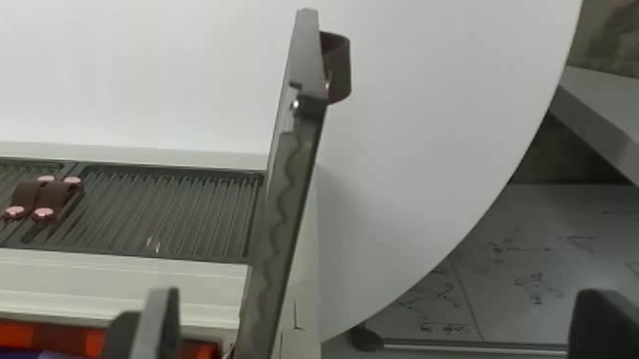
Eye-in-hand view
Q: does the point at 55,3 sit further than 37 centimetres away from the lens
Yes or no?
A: Yes
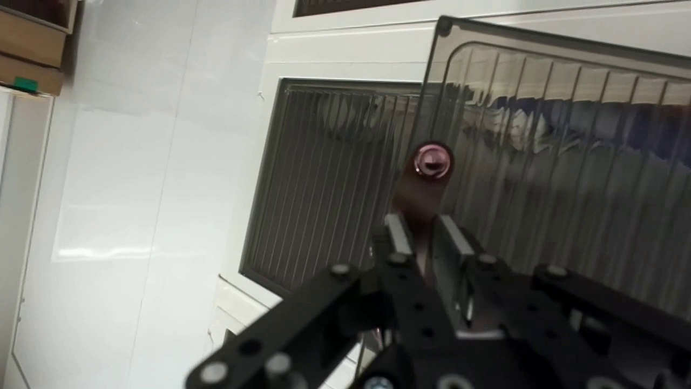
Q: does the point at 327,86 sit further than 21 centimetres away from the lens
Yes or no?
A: Yes
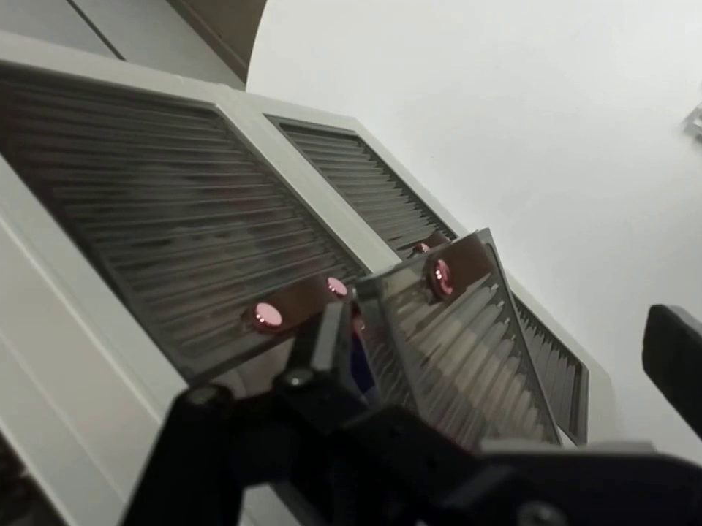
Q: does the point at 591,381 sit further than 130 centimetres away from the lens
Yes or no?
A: No
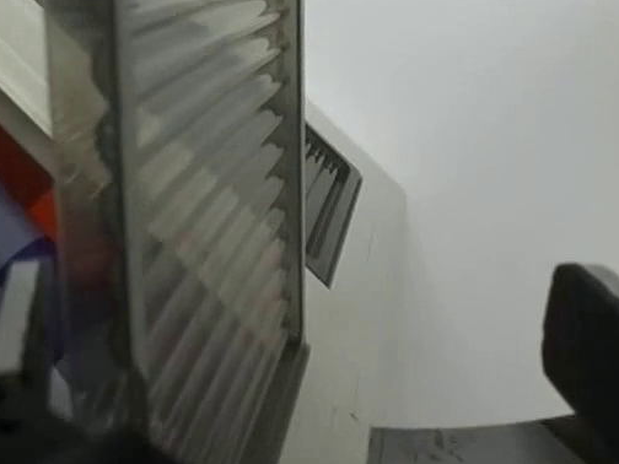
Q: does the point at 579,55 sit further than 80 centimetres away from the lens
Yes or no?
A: No
